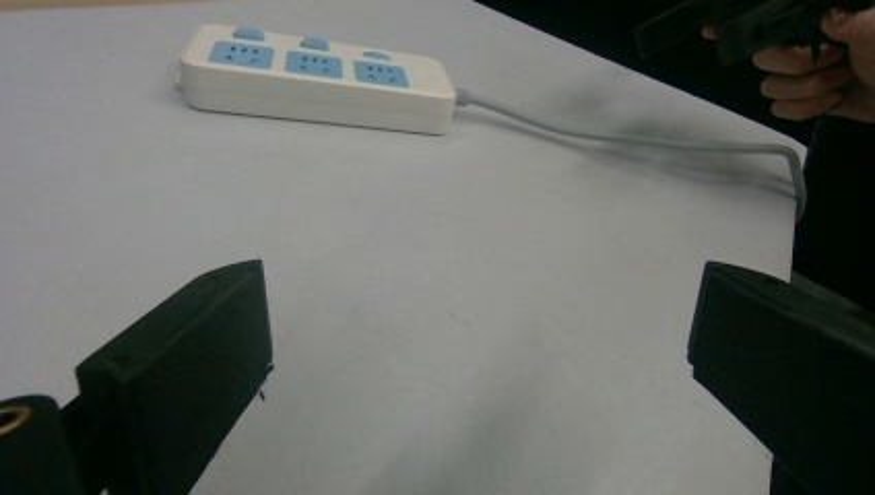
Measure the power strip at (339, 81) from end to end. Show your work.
Real size: about 16.2 cm
Endpoints: (180, 63), (454, 94)
Size in the image = sqrt((454 - 180)^2 + (94 - 63)^2) = 276 px
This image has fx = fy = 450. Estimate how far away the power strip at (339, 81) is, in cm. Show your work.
Distance from the camera = focal length * real size / size in the image = 450 * 16.2 / 276 = 26.4 cm
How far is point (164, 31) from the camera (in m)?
0.330
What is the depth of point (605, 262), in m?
0.248
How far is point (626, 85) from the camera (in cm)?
47.9
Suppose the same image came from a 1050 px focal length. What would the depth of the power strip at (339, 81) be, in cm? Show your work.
Distance from the camera = focal length * real size / size in the image = 1050 * 16.2 / 276 = 61.6 cm
